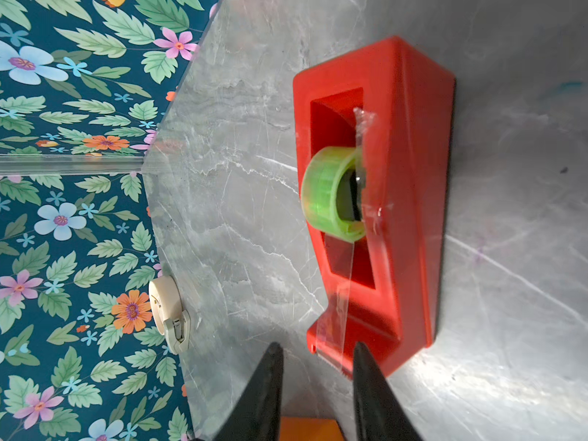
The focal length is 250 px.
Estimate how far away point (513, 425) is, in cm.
13.6
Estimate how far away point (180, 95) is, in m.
0.420
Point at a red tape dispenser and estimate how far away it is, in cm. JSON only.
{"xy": [373, 101], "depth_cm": 9.8}
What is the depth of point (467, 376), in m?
0.150
